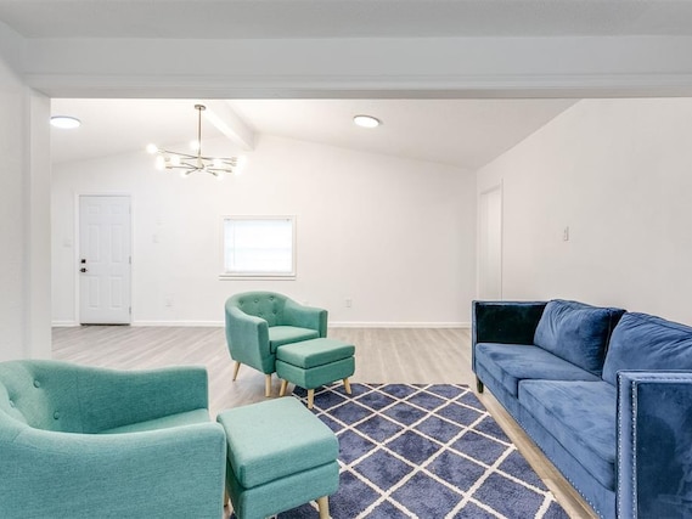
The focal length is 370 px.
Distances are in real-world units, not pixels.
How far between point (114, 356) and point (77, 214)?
9.31 ft

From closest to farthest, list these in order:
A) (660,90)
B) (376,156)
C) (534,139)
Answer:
(660,90)
(534,139)
(376,156)

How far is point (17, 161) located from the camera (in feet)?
6.12

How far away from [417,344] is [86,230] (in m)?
5.21

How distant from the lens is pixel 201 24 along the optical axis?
5.97 ft

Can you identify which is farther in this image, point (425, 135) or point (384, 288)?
point (384, 288)

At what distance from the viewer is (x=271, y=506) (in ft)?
4.74

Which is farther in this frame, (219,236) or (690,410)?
(219,236)

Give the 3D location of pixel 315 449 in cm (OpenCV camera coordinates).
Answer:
(-12, 78, 153)

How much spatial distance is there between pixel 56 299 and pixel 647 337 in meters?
7.11

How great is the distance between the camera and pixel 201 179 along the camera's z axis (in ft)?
18.8

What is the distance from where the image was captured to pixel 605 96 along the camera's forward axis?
1978mm

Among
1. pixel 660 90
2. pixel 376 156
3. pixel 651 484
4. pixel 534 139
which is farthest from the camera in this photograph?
pixel 376 156

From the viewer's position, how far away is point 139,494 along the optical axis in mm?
1070

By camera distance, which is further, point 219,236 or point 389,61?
point 219,236

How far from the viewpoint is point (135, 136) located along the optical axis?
514 centimetres

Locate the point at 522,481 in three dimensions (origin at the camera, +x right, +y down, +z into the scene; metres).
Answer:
(0.89, 1.12, 1.87)

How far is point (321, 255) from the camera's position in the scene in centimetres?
569

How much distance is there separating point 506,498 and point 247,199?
5.02m

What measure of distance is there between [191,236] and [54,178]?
88.1 inches

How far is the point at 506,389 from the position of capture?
7.72ft

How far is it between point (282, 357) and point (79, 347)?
10.3ft

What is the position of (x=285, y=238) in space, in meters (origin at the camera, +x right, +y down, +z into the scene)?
(-0.94, -0.32, 5.78)
